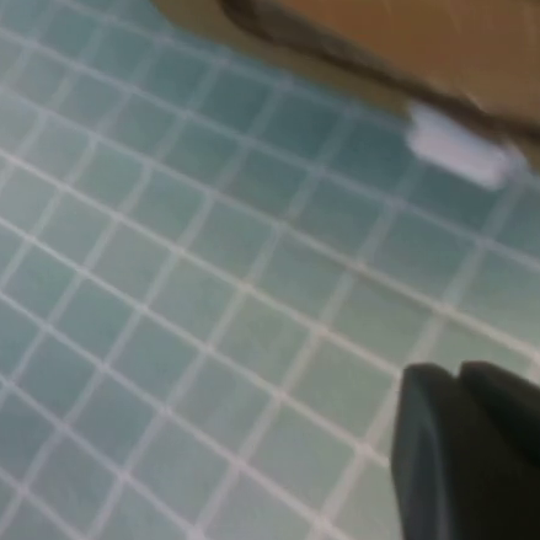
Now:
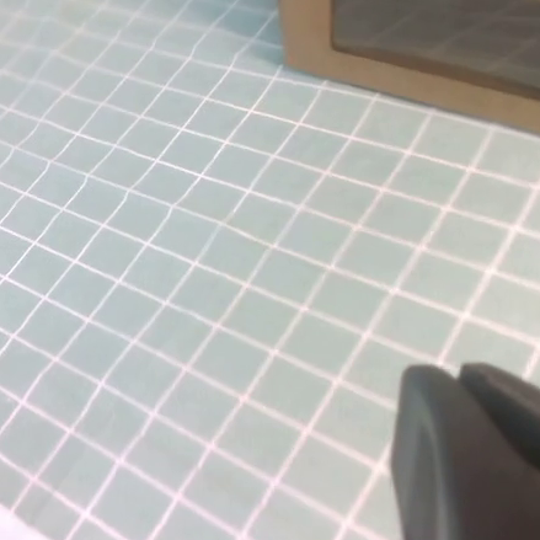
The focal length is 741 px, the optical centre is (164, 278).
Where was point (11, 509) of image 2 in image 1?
out of view
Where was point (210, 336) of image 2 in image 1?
[268, 407]
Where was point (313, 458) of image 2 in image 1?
out of view
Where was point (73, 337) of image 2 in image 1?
[84, 390]
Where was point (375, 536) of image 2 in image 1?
out of view
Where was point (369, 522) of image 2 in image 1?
out of view
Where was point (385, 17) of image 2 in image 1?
out of view
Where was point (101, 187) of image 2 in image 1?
[116, 161]
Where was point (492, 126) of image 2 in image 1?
out of view
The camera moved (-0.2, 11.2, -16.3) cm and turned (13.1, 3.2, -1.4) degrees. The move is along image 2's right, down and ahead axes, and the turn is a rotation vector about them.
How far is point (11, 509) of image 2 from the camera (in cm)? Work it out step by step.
Match in image 1: out of view, so can't triangulate
Depth ~ 49.2 cm
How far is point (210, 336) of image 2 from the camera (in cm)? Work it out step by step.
Match in image 1: (268, 407)
Lens distortion: small
Corrected for the turn = (268, 407) rotated by (-13.1, -3.2, 1.4) degrees = (226, 593)
Parallax in y = 593 - 336 = 257 px
Pixels from centre = 593 - 278 = 315 px
Depth = (focal length * move down - pixels from centre * move ahead) / parallax = (741 * 11.2 - 315 * (-16.3)) / 257 = (8299.2 - (-5134.5)) / 257 = 13433.7 / 257 = 52.3 cm
